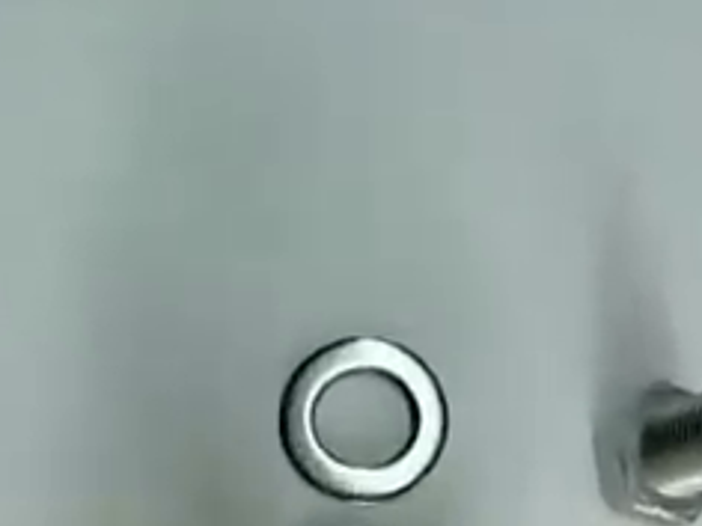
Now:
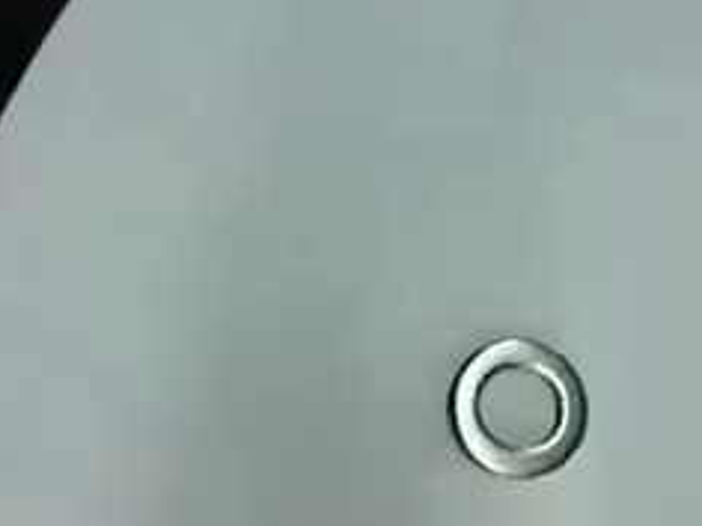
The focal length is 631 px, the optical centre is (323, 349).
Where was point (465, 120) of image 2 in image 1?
out of view
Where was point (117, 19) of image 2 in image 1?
out of view
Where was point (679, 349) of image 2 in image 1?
[559, 56]
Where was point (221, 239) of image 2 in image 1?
[126, 41]
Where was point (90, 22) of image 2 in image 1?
out of view
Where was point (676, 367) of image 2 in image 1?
[560, 68]
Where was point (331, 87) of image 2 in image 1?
out of view
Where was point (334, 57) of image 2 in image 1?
out of view
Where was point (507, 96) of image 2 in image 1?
out of view
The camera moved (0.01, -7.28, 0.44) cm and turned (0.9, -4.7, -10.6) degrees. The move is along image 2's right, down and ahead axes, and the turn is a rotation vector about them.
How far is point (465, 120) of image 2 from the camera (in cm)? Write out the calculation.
In image 1: out of view, so can't triangulate
Depth ≈ 18.9 cm
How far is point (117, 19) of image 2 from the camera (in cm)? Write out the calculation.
In image 1: out of view, so can't triangulate
Depth ≈ 21.5 cm
